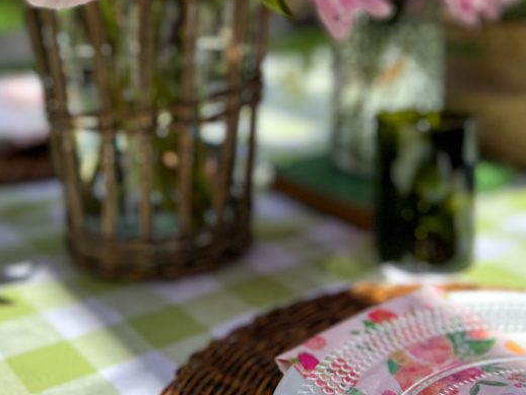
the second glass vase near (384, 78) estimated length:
16 cm.
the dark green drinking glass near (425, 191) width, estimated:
7 cm.
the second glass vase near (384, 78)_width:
10 cm.
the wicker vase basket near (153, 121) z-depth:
67 cm.
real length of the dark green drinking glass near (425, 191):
11 cm.
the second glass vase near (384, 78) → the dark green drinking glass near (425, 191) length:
19 cm.
